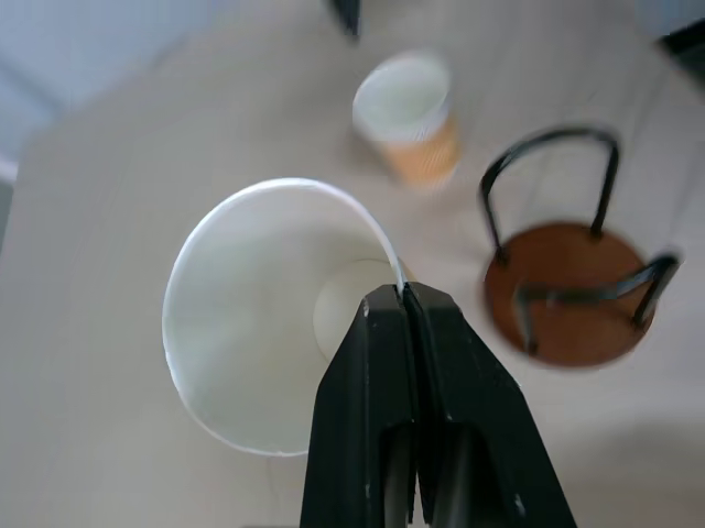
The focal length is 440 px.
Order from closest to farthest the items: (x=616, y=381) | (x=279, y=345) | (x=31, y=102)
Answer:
(x=279, y=345) → (x=616, y=381) → (x=31, y=102)

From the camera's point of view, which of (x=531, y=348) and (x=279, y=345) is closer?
(x=279, y=345)

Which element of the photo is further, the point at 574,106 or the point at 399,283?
the point at 574,106

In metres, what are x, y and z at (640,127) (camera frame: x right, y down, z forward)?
(0.211, -0.102, 0.314)

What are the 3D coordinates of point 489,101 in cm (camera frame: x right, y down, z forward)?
(12.0, -14.4, 37.9)

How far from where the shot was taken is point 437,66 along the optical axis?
304 mm

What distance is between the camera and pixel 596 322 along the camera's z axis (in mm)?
273

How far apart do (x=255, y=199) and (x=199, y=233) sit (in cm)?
1.8

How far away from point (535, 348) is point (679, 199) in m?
0.14

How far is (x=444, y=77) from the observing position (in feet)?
0.99

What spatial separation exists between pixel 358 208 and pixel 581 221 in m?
0.26

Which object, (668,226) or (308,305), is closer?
(308,305)

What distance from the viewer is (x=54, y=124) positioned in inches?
30.12

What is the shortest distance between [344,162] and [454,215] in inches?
4.86

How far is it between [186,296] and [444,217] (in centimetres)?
25.9

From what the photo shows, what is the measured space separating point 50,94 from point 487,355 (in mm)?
1056

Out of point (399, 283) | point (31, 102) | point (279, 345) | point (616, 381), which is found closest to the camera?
point (399, 283)

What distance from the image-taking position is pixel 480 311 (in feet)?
1.02

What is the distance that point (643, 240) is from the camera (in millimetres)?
284

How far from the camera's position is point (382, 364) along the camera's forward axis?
0.07 m

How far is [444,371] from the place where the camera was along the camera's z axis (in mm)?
64

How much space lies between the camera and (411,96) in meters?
0.31

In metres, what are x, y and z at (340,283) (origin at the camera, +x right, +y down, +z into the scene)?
(-0.004, 0.007, 0.162)
